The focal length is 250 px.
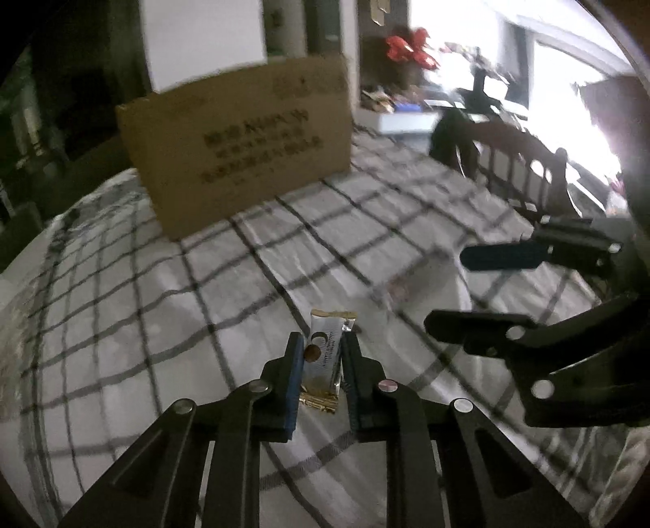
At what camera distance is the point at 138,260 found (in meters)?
0.21

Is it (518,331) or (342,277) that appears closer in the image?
(518,331)

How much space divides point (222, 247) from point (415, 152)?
308 mm

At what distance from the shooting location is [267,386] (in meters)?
0.08

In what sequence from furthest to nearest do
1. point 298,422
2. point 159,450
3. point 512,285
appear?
point 512,285, point 298,422, point 159,450

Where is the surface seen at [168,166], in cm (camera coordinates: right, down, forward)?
(-13.0, -9.3, 16.9)

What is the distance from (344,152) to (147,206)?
285mm

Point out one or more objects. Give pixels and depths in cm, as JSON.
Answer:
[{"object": "small white-and-gold snack packet", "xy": [327, 356], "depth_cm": 12.3}]

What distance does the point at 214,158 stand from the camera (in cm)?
19.0

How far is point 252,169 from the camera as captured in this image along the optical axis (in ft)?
0.72

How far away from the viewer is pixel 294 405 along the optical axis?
0.256 feet

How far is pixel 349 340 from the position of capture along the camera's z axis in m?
0.11

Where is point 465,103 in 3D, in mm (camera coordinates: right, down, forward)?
(1954, -2354, 2381)

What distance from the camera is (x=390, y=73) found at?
184.5 cm

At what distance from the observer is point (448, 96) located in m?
2.22

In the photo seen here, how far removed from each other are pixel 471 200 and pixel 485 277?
119 mm

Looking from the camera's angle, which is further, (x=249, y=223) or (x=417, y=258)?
(x=249, y=223)

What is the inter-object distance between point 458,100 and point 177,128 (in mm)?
3618
